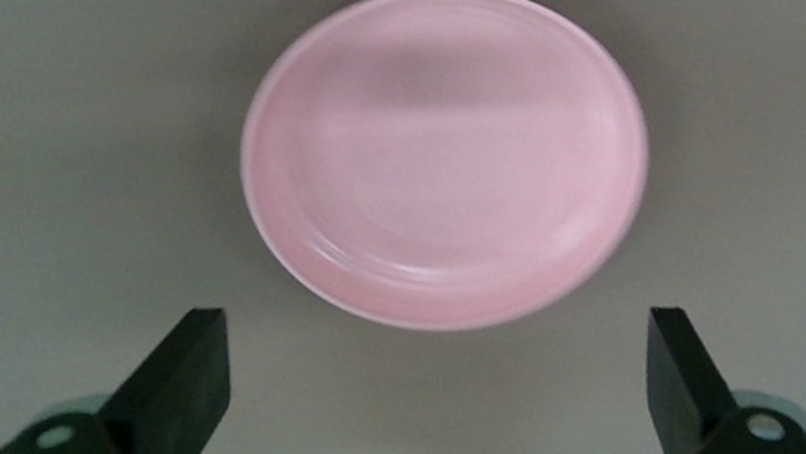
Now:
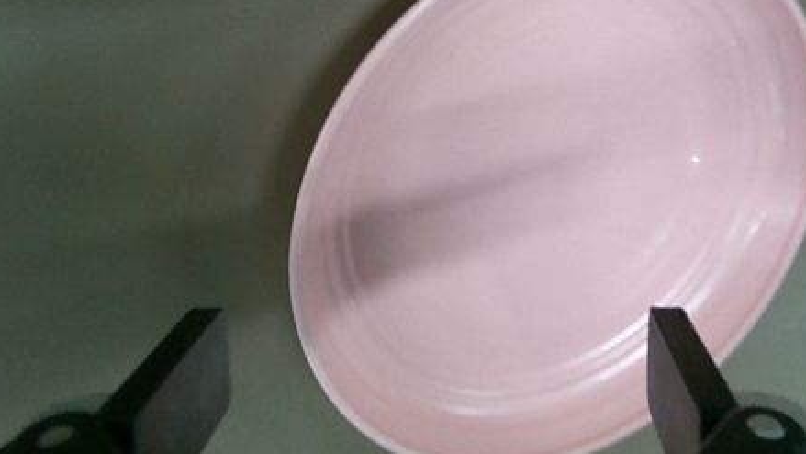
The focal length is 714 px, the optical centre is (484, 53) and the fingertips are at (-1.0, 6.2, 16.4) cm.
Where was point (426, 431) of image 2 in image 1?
[306, 259]
